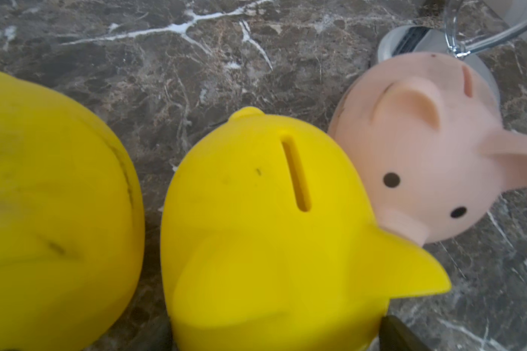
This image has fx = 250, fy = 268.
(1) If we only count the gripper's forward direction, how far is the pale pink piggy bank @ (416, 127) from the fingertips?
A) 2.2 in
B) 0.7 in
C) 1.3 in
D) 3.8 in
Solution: A
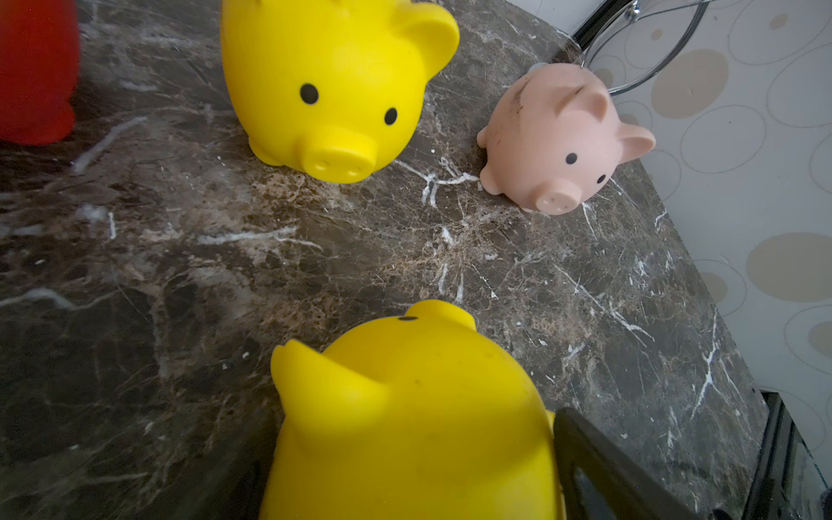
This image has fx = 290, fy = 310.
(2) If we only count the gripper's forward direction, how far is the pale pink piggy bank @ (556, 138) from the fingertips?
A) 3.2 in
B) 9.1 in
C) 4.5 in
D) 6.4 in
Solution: D
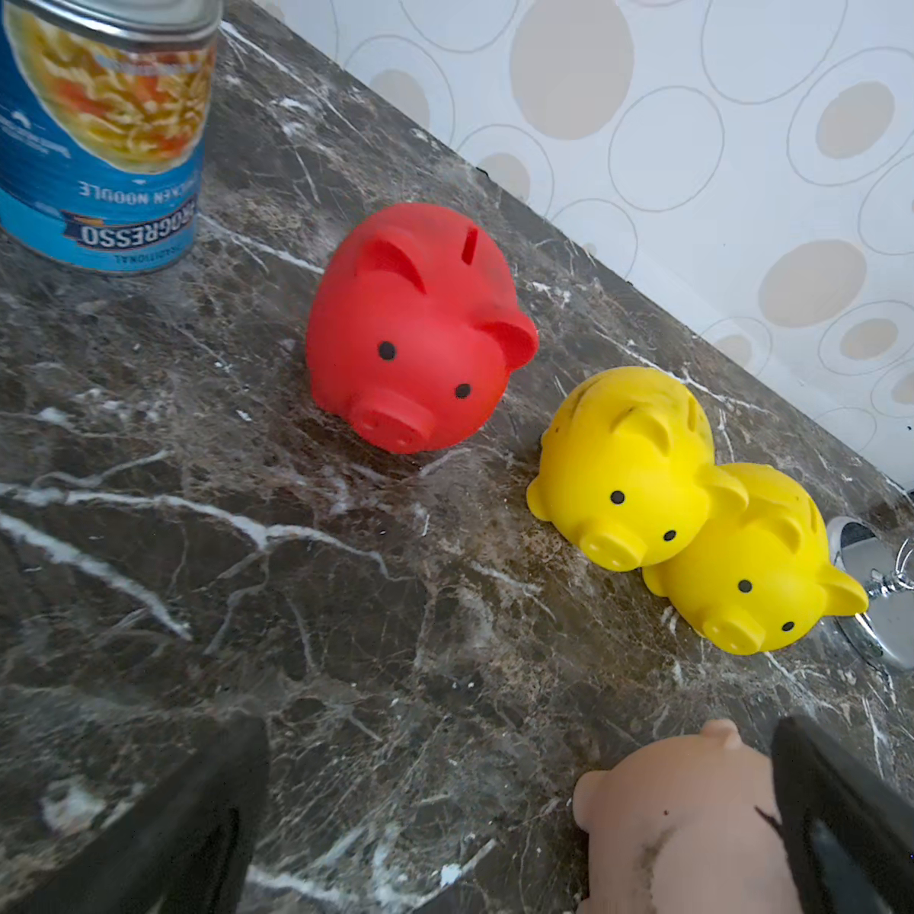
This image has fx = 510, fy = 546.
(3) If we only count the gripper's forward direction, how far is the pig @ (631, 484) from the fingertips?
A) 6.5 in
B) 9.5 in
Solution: A
